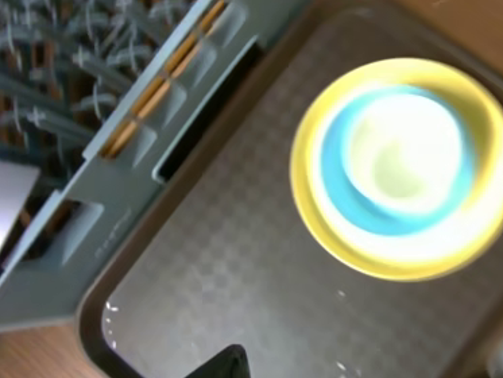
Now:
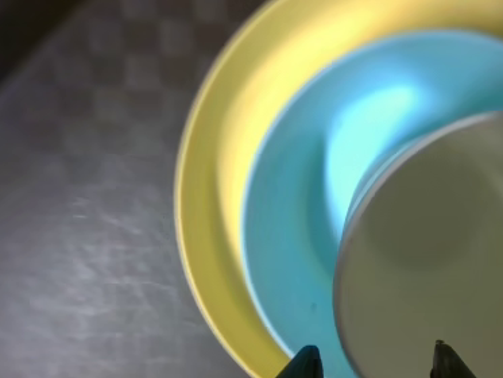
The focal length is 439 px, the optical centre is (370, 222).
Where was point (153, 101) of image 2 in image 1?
[278, 146]
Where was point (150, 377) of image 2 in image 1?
[284, 275]
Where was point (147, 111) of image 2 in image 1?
[277, 150]
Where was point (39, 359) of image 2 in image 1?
[235, 270]
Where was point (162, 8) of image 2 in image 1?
[280, 109]
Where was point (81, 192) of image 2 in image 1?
[251, 189]
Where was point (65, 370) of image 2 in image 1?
[246, 275]
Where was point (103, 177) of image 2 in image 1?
[260, 181]
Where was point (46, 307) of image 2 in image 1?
[238, 243]
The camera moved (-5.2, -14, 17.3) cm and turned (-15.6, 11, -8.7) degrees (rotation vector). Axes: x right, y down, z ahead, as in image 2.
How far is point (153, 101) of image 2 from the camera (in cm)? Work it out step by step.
In image 1: (278, 146)
Lens distortion: small
Corrected for the turn = (278, 146) rotated by (15.6, -11, 8.7) degrees = (196, -19)
Parallax in y = -19 - 101 = -120 px
Pixels from centre = -19 - 222 = -241 px
Depth = (focal length × move down - pixels from centre × move ahead) / parallax = (439 × (-14) - (-241) × 17.3) / (-120) = (-6146 - (-4169.3)) / (-120) = -1976.7 / (-120) = 16.5 cm
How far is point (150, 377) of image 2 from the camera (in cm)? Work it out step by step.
In image 1: (284, 275)
Lens distortion: small
Corrected for the turn = (284, 275) rotated by (15.6, -11, 8.7) degrees = (192, 133)
Parallax in y = 133 - 377 = -244 px
Pixels from centre = 133 - 222 = -89 px
Depth = (focal length × move down - pixels from centre × move ahead) / parallax = (439 × (-14) - (-89) × 17.3) / (-244) = (-6146 - (-1539.7)) / (-244) = -4606.3 / (-244) = 18.9 cm
